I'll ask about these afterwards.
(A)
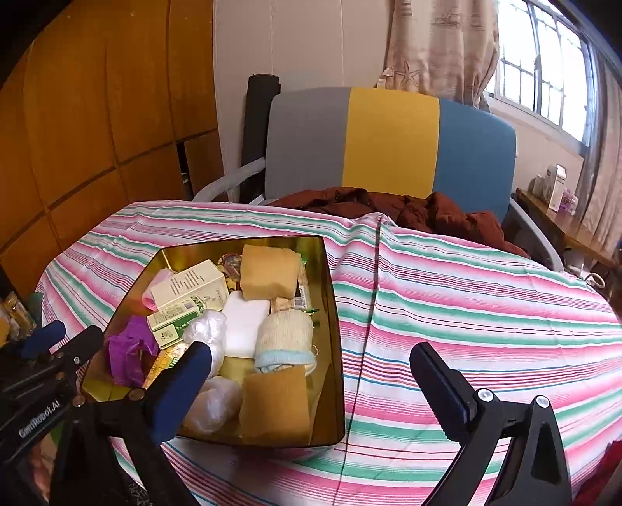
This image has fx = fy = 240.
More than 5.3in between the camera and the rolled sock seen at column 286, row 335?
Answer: yes
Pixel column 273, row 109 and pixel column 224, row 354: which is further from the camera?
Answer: pixel column 273, row 109
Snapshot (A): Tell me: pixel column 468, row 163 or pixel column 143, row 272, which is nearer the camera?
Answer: pixel column 143, row 272
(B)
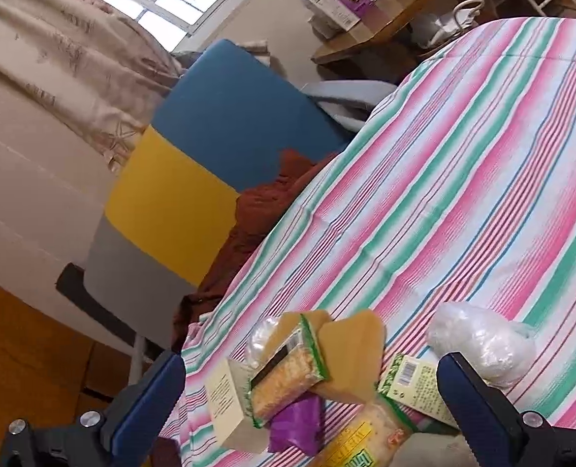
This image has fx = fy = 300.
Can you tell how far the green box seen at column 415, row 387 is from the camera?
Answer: approximately 6.0in
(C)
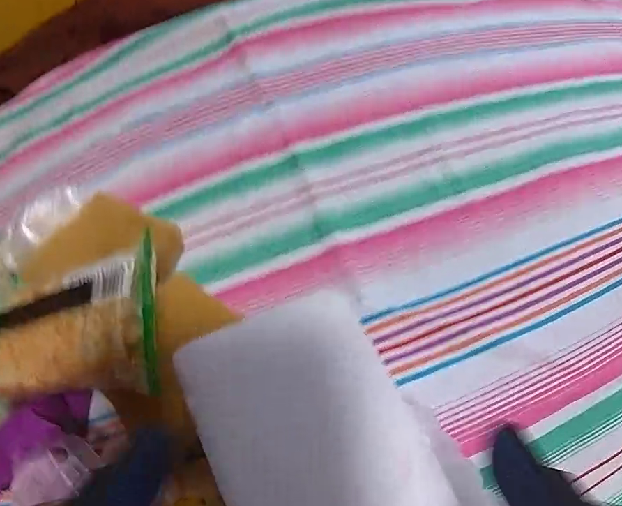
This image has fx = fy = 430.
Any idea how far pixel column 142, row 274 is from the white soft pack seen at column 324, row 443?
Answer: approximately 3.4in
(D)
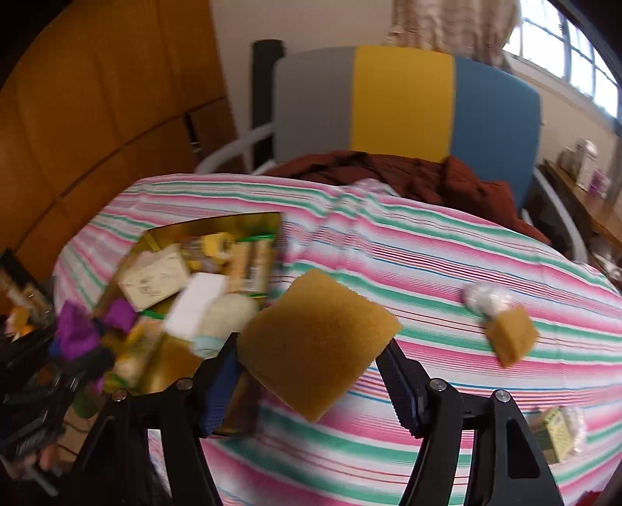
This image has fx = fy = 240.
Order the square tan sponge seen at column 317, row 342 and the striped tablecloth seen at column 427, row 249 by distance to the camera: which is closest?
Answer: the square tan sponge
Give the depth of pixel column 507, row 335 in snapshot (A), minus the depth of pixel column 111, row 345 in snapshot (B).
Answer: -49.4in
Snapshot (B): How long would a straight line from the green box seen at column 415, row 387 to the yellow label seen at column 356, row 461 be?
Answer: approximately 2.8in
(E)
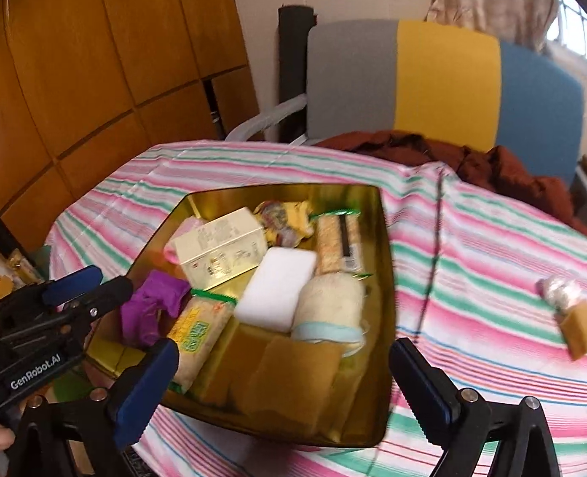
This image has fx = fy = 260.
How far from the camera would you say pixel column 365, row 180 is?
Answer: approximately 16.2in
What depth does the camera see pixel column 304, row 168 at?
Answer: approximately 18.5in
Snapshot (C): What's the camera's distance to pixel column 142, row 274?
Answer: approximately 5.7in
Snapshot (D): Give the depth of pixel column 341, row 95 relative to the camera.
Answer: approximately 29.3in
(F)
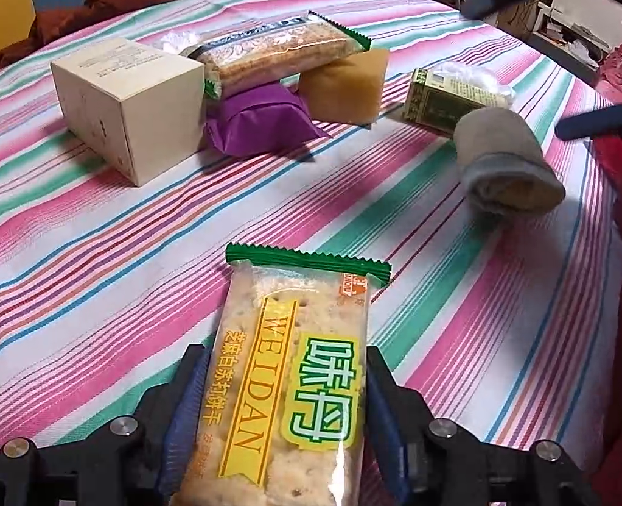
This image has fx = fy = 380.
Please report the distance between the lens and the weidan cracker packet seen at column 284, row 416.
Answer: approximately 3.7in
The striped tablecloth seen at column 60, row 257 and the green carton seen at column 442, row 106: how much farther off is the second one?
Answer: approximately 3.7in
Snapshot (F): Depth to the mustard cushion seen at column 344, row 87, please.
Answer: approximately 9.2in
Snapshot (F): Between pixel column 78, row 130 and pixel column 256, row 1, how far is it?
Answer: approximately 13.0in
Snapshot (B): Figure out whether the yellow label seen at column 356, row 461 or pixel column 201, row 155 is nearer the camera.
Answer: the yellow label seen at column 356, row 461
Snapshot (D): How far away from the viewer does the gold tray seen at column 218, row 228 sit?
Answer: approximately 13.9in
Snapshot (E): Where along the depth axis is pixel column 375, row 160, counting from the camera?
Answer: approximately 18.4in
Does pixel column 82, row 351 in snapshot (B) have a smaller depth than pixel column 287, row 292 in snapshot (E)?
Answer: no
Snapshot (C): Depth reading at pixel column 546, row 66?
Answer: approximately 10.1in
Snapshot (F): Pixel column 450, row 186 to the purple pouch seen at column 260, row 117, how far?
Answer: approximately 4.7in
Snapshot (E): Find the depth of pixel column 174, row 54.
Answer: approximately 34.0in
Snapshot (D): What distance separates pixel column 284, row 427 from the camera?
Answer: approximately 7.5in
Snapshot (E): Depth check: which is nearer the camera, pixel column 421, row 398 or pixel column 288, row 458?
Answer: pixel column 421, row 398
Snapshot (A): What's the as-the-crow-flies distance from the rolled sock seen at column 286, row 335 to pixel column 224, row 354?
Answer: approximately 2.8in
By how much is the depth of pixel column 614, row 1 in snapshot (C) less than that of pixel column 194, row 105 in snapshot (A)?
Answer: 27.9in
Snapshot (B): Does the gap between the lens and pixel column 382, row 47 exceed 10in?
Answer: yes
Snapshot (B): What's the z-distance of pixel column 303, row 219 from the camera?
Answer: approximately 17.0in
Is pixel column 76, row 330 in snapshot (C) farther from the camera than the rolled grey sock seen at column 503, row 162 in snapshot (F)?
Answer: no
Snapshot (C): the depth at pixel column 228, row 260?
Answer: approximately 8.2in
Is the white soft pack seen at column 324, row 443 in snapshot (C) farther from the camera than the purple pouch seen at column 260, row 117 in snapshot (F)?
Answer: no
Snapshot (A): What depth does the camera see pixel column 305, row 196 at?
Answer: approximately 29.9in
